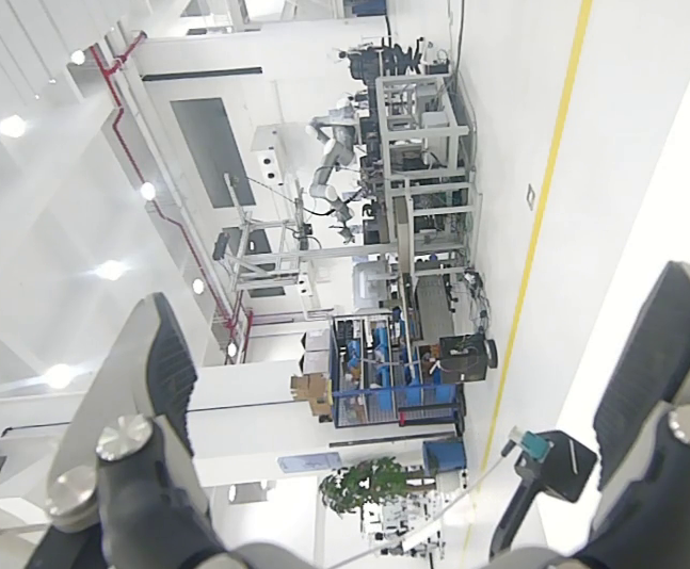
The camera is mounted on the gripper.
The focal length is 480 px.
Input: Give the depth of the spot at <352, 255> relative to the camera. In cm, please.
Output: 495 cm
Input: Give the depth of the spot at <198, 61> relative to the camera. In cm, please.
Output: 887 cm
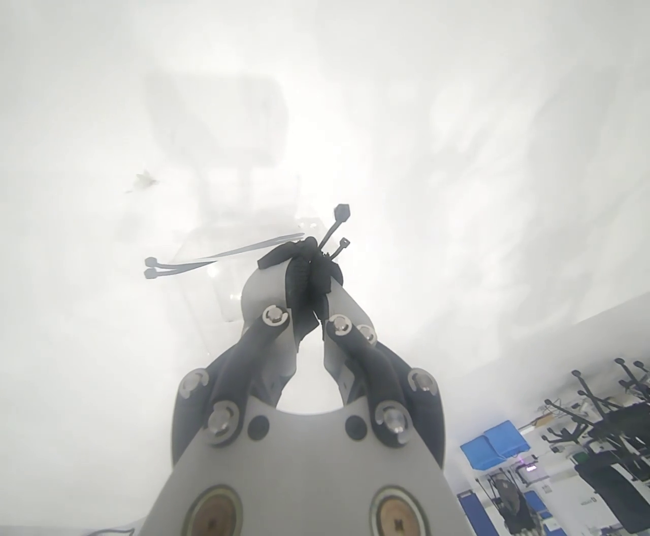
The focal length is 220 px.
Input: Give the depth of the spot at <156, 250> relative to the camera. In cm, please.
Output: 16 cm
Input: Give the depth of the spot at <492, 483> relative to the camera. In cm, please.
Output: 374 cm
